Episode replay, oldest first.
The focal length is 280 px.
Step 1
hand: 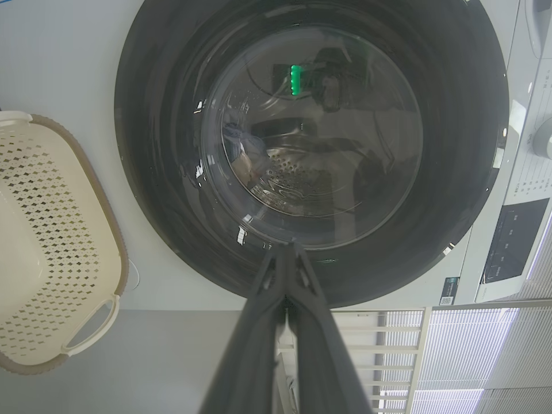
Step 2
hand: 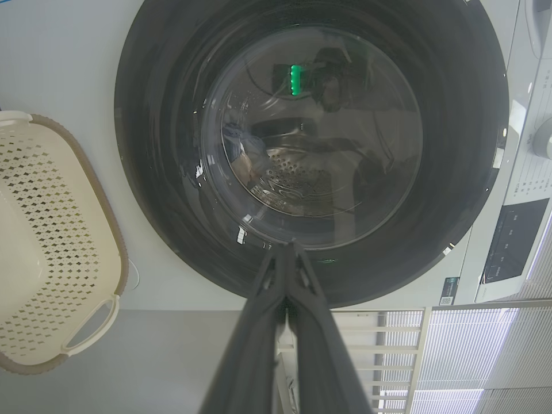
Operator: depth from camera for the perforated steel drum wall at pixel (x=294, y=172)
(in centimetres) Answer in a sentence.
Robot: The depth at the perforated steel drum wall at pixel (x=294, y=172) is 41 centimeters.
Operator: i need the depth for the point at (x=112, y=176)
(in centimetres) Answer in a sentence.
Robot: In camera coordinates, the point at (x=112, y=176) has a depth of 45 centimeters.
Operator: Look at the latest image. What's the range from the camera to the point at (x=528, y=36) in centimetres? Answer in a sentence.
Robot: The point at (x=528, y=36) appears at a camera distance of 30 centimeters.
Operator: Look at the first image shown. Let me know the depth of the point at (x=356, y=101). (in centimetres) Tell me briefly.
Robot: The point at (x=356, y=101) is at a depth of 36 centimeters.
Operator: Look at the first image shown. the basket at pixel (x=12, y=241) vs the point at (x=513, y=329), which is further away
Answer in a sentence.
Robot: Of the basket at pixel (x=12, y=241) and the point at (x=513, y=329), the one with the larger depth is the point at (x=513, y=329).
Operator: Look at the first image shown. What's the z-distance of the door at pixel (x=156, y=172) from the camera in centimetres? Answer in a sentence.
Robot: In camera coordinates, the door at pixel (x=156, y=172) has a depth of 40 centimeters.
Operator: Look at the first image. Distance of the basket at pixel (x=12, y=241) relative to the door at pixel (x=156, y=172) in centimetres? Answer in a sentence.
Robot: The distance of the door at pixel (x=156, y=172) from the basket at pixel (x=12, y=241) is about 28 centimeters.
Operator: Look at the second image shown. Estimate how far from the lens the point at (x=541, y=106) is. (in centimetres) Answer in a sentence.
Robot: The range from the camera to the point at (x=541, y=106) is 33 centimeters.
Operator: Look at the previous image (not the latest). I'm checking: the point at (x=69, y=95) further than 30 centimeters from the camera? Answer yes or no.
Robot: Yes.
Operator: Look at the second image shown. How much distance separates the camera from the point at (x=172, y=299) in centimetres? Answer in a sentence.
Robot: The point at (x=172, y=299) has a depth from the camera of 56 centimeters.
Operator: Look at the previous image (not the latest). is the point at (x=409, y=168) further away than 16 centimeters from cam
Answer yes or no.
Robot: Yes.
